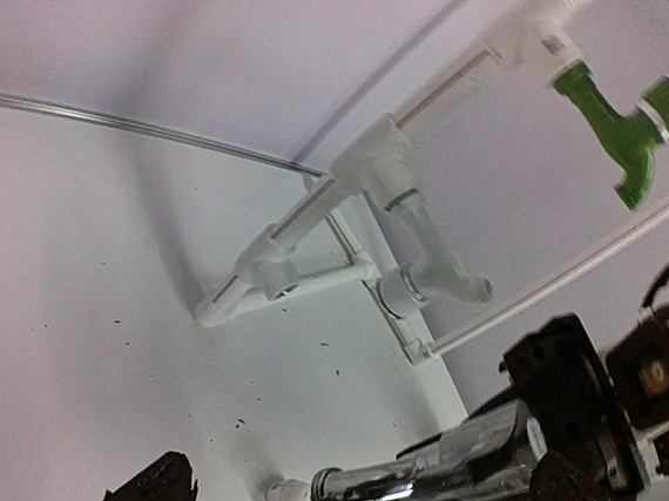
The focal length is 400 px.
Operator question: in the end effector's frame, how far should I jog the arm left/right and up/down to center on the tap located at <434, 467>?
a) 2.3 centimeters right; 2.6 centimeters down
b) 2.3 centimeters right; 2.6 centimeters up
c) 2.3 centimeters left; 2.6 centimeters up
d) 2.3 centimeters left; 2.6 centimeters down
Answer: a
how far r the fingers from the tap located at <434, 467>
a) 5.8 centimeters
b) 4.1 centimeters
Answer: b
